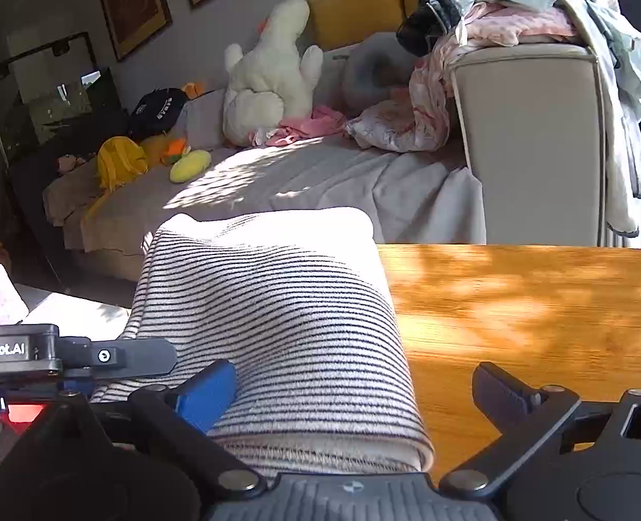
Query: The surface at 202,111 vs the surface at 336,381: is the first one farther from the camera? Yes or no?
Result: Yes
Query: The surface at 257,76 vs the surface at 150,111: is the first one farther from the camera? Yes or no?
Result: No
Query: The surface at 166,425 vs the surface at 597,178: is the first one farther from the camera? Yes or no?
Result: No
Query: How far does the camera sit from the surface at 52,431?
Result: About 0.062 m from the camera.
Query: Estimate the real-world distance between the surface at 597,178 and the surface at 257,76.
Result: About 1.209 m.
